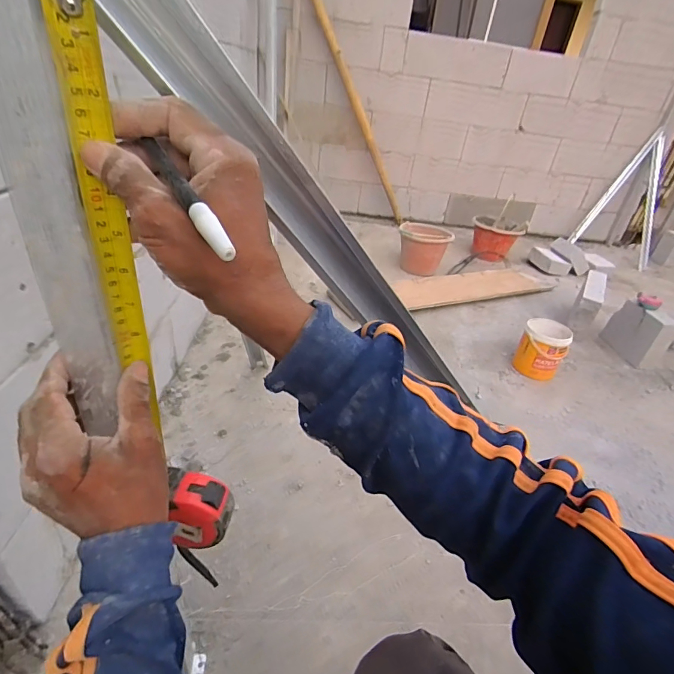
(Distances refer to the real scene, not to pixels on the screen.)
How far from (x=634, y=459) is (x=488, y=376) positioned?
49.8 cm

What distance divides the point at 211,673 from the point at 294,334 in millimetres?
687

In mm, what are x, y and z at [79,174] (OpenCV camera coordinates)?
(-146, -91, 248)

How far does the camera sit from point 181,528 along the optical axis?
39.3cm

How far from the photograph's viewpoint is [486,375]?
1.502 metres

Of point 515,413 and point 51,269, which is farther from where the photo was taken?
point 515,413

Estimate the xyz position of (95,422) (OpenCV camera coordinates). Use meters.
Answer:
(-0.190, 0.069, 0.330)

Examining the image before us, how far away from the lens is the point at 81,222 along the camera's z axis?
10.06 inches

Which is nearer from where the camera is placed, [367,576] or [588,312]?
[367,576]

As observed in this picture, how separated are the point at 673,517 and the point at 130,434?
4.243ft

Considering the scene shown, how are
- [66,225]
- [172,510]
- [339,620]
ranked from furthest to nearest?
[339,620], [172,510], [66,225]

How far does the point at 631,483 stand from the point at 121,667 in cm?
129.9

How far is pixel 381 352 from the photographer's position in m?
0.255

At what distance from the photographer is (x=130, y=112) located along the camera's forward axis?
9.37 inches

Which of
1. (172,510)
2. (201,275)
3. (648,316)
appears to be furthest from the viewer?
(648,316)

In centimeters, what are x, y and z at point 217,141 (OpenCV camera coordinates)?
(-6.5, -10.5, 23.6)

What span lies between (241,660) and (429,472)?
2.056 ft

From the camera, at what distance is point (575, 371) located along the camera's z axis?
159.7 centimetres

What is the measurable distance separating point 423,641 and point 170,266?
0.356 meters

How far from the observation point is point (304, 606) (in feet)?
2.400

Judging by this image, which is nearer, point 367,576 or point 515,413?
point 367,576

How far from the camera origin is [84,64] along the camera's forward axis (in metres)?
0.227

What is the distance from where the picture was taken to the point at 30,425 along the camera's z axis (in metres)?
0.276
